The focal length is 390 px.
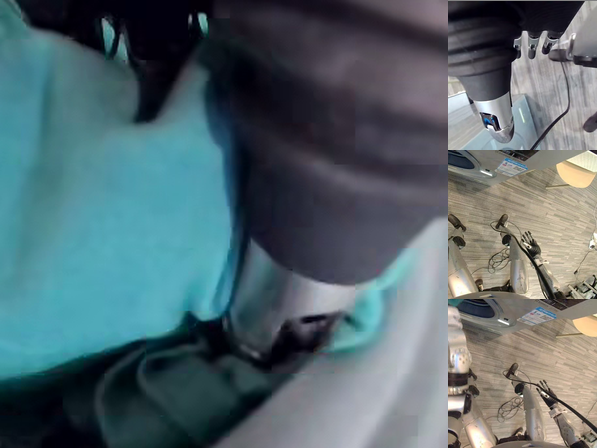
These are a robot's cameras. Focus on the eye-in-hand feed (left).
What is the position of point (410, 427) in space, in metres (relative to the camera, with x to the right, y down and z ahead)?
(0.047, 0.052, 0.101)

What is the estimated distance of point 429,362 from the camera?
121mm

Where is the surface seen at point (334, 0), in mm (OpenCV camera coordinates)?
(24, -49, 90)

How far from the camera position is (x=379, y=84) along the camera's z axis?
3.68 inches

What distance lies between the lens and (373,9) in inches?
3.48

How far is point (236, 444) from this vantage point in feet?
0.213

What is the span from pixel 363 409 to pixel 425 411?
0.035 m

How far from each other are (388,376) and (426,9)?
82mm

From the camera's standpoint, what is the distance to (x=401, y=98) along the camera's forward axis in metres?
0.094

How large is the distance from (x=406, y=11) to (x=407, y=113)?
0.069ft

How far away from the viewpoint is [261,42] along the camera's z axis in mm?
81

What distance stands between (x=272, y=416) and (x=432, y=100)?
3.01 inches

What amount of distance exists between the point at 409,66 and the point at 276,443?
0.083m

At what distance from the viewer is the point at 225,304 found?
0.073 metres

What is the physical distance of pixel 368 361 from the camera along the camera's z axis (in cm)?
10.1

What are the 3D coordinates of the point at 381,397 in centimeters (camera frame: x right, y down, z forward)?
(3.5, 3.9, 9.0)

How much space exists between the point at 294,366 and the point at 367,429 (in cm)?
2.3

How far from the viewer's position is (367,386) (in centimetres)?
9.3
